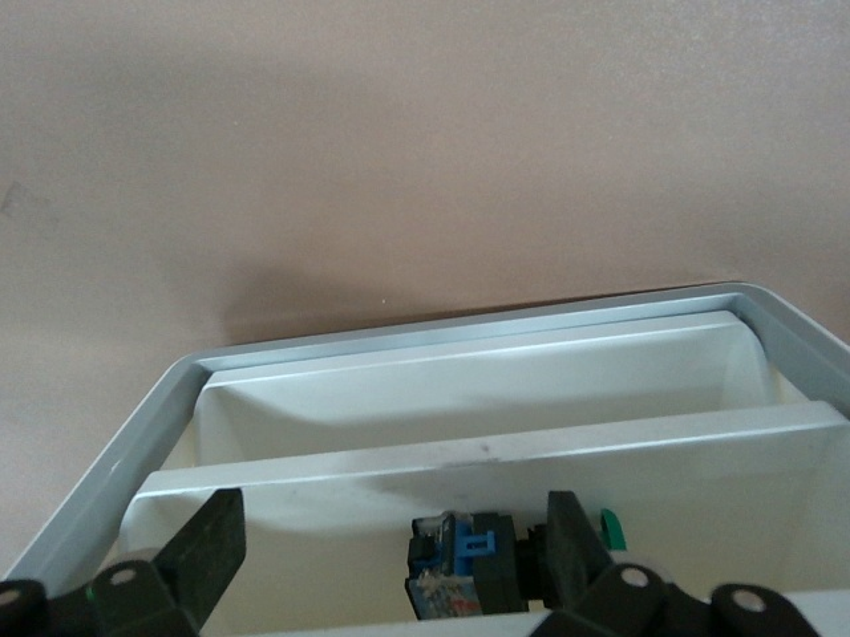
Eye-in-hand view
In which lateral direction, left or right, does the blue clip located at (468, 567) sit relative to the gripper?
right
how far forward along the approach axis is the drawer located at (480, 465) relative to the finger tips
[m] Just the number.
0.015
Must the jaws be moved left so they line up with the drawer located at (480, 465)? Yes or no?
no
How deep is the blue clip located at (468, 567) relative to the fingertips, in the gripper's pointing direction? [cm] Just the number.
1.6
